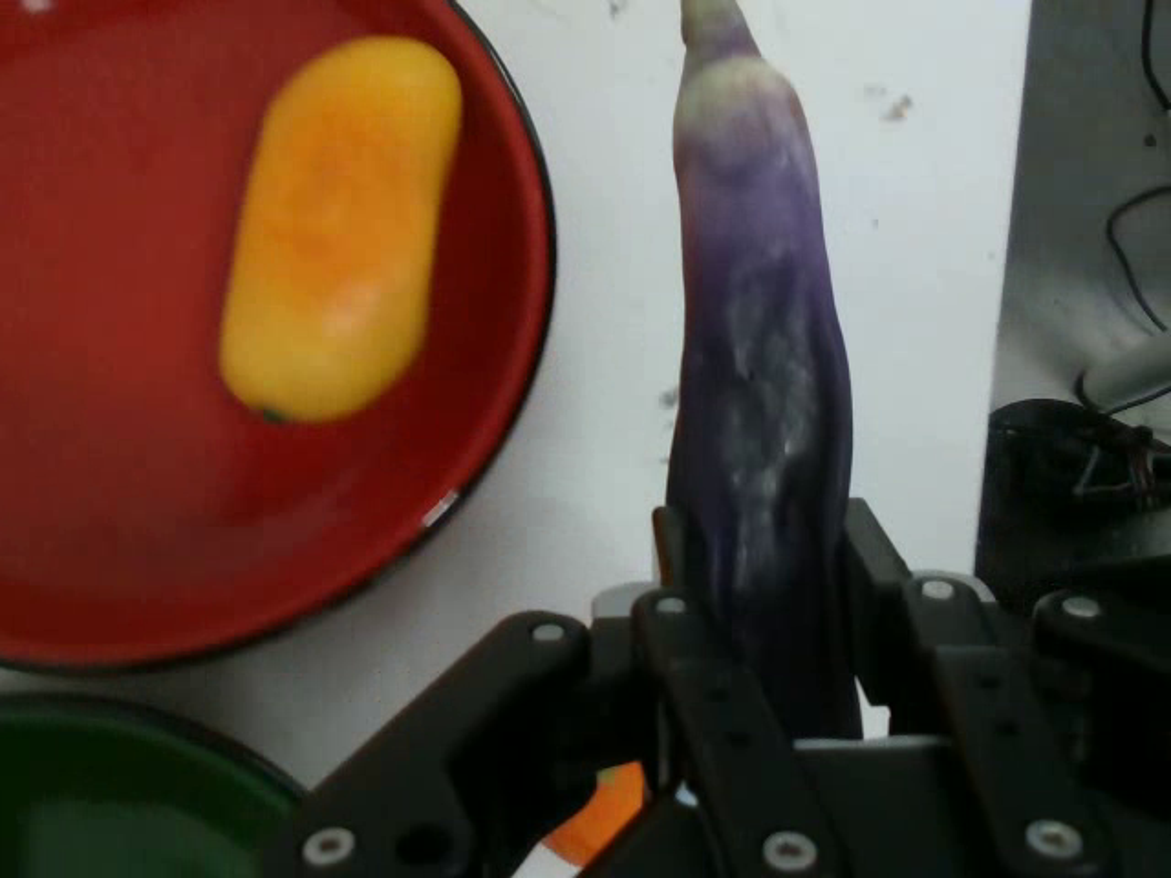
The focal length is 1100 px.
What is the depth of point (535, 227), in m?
0.31
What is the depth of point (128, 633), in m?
0.31
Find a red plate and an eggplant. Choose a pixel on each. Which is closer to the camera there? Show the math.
Red plate: at (112, 551), depth ~ 32.5 cm
Eggplant: at (760, 421), depth ~ 18.0 cm
Depths: 18.0 < 32.5
Closer to the camera: eggplant
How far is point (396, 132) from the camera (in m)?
0.30
